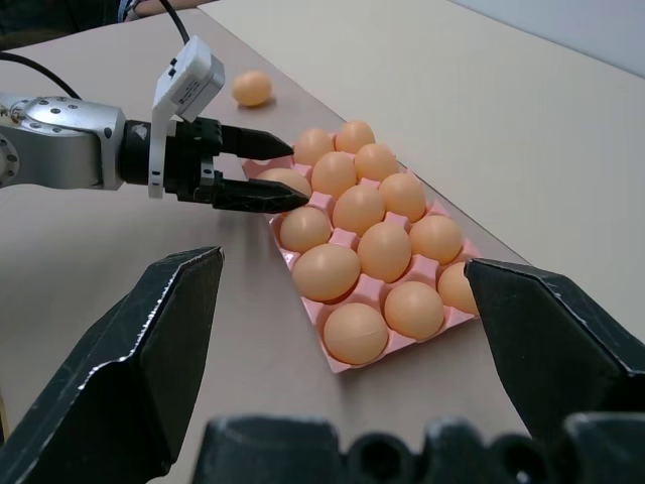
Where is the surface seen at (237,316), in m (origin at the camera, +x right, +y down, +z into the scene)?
(-0.061, 0.058, 0.302)

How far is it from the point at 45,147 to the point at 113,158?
0.039m

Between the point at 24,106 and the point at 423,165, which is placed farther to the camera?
the point at 423,165

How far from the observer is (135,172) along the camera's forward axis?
0.287 metres

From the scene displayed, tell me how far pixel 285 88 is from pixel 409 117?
0.570 feet

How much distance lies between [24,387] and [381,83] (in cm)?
50.0

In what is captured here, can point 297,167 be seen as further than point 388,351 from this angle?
Yes

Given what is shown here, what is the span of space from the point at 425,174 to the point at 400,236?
0.469 ft

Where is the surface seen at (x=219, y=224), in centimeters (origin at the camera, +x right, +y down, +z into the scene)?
(-9.0, -1.4, 36.7)

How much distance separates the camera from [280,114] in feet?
1.611

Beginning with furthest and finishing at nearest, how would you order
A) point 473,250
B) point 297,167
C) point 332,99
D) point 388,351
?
point 332,99
point 297,167
point 473,250
point 388,351

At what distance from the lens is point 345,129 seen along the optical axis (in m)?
0.393

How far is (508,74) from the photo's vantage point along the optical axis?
0.537 metres

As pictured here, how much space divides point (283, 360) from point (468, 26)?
63.4 centimetres

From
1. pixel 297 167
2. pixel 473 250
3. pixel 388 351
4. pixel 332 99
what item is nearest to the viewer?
pixel 388 351

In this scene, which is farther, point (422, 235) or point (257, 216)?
point (257, 216)

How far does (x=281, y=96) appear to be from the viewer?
1.712ft

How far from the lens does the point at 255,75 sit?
0.482 meters

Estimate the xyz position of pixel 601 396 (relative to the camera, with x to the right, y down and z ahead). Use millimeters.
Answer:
(43, 24, 60)

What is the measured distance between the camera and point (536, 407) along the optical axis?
0.074 m

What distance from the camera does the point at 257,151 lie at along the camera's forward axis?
0.366 m

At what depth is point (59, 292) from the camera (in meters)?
0.318

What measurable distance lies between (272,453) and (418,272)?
0.250m
